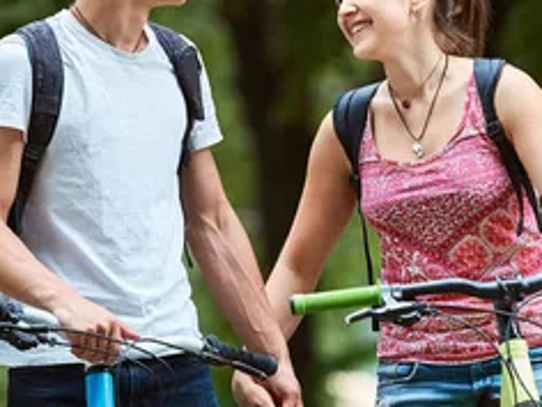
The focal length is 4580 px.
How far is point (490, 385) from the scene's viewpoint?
30.3 ft

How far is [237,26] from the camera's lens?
30585 mm

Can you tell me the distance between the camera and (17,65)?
8569mm

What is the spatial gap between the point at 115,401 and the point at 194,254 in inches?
41.1

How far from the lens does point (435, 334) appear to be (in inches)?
366

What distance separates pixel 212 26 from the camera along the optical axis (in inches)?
1433

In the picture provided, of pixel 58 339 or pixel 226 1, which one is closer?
pixel 58 339

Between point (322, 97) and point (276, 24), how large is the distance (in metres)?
3.49

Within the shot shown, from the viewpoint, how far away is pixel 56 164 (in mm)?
8679

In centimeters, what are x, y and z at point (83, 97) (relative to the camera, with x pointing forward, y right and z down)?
(869, -35, -20)

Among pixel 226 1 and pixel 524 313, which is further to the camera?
pixel 226 1

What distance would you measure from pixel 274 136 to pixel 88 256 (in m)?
21.1

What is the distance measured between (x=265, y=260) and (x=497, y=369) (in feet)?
64.2

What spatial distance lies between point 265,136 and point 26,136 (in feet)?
69.8

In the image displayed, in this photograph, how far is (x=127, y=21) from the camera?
29.3 feet

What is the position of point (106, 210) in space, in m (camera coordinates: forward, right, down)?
(8.68, -0.31, 0.01)

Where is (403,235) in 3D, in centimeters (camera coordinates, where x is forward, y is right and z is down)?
(933, 27, 7)

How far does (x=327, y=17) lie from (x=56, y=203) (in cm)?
1869

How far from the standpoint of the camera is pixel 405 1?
31.2ft

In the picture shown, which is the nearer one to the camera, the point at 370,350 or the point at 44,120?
the point at 44,120

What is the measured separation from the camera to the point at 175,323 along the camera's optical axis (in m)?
8.85
